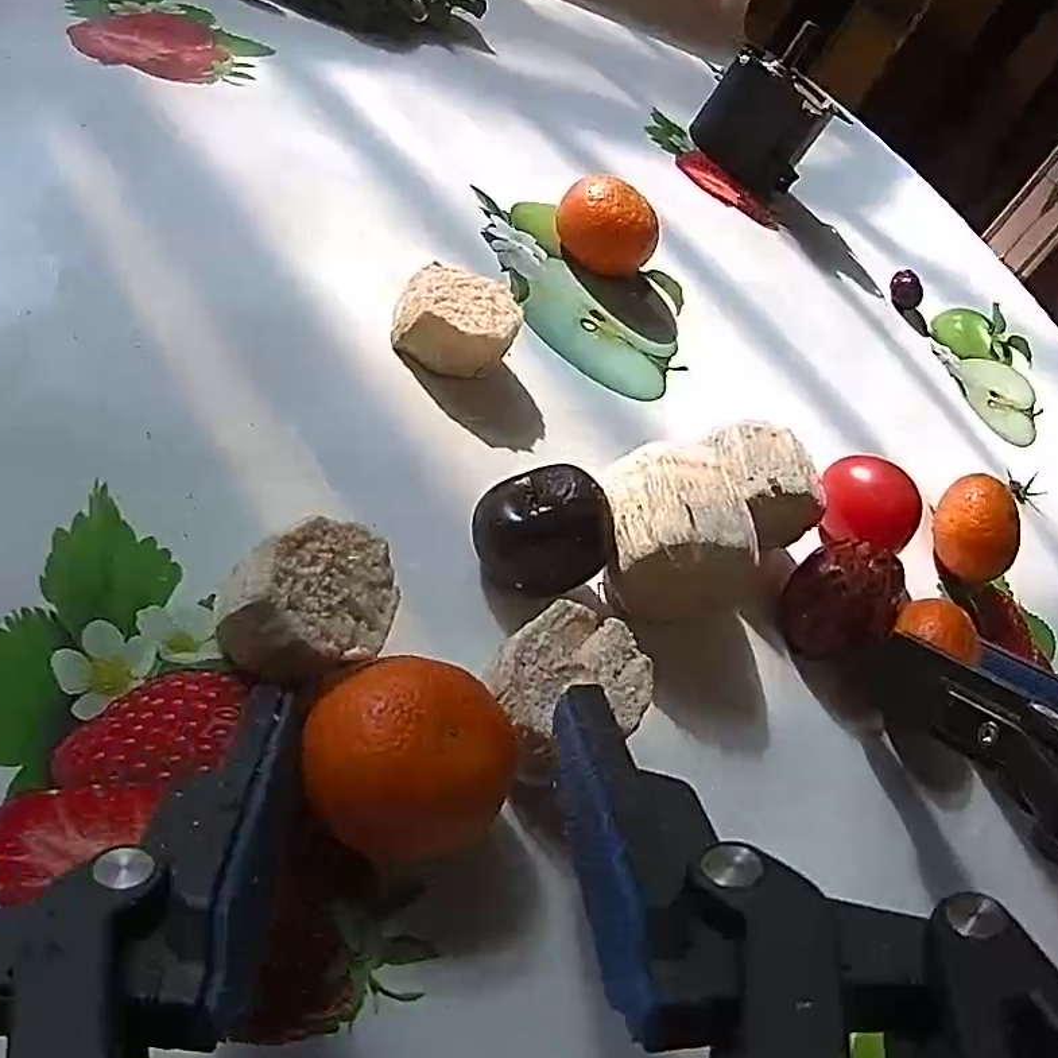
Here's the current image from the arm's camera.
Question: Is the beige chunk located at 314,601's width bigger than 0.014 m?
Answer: yes

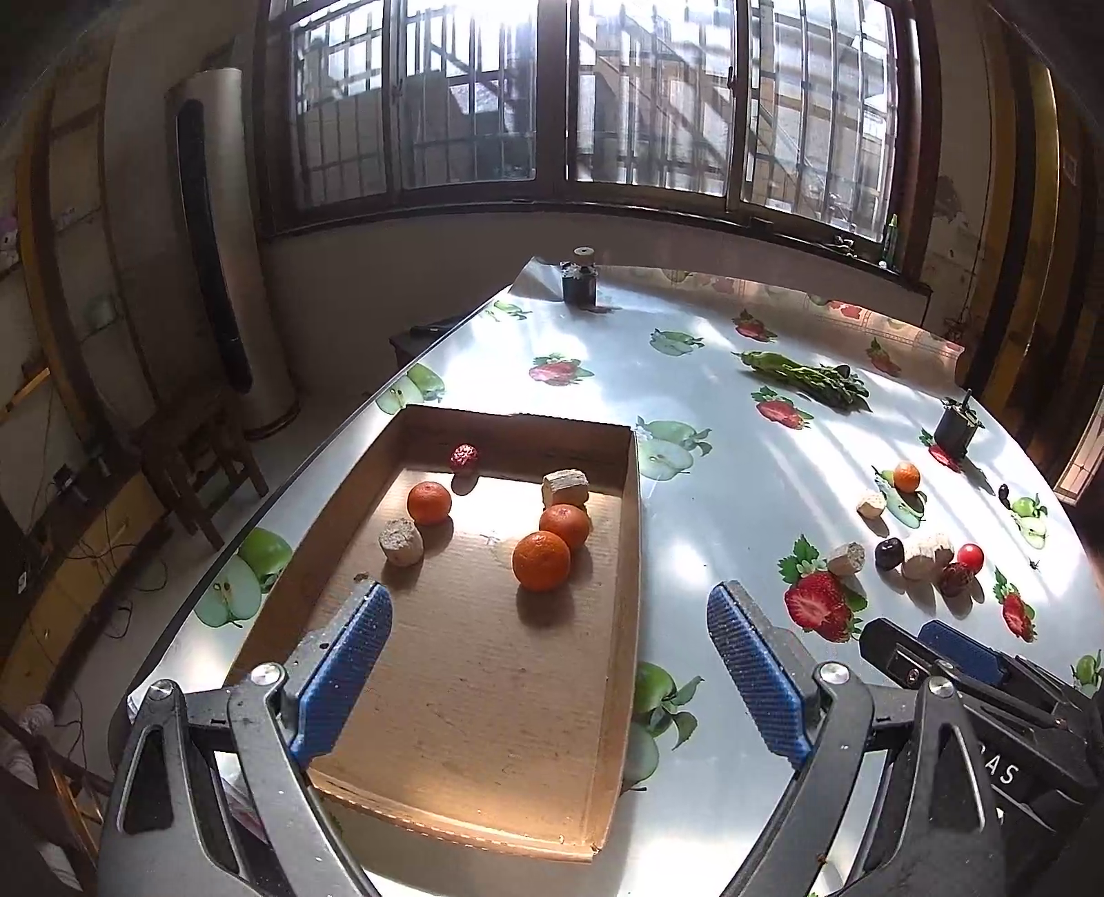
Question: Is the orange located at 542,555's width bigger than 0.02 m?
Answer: yes

